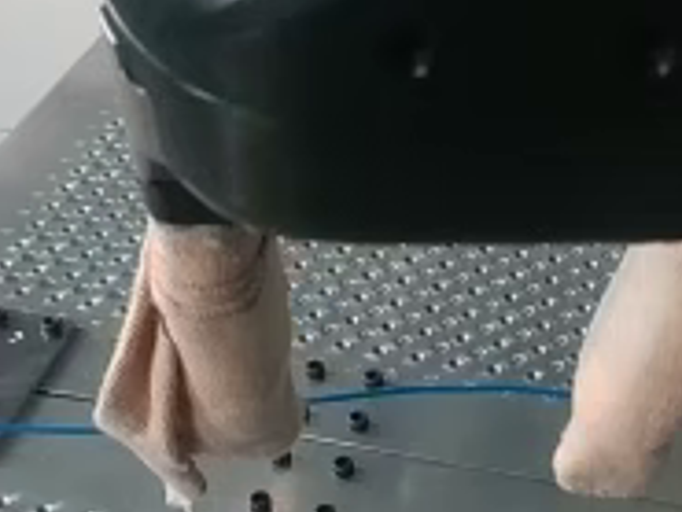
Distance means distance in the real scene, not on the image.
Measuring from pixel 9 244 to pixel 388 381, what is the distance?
0.796 feet

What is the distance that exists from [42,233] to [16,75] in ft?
4.43

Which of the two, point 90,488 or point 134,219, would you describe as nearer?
point 90,488

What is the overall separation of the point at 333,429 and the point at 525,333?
122mm

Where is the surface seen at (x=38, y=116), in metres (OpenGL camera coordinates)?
(-0.200, 0.092, -0.761)

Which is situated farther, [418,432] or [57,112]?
[57,112]

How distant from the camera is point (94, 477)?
0.51 meters

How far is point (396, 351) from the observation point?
572mm

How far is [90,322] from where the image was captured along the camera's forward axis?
0.59m

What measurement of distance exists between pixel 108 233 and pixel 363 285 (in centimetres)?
15.5

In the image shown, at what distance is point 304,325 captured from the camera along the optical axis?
58.9 centimetres

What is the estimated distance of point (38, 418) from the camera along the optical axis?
21.15 inches

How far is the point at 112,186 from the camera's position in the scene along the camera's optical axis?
2.287 feet

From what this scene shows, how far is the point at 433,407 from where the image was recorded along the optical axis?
21.20 inches

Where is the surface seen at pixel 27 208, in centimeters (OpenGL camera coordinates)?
(-18.6, 2.8, -67.8)

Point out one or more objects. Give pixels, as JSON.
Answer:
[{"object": "blue cable", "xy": [451, 388]}]

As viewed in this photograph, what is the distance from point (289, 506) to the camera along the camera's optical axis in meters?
0.49
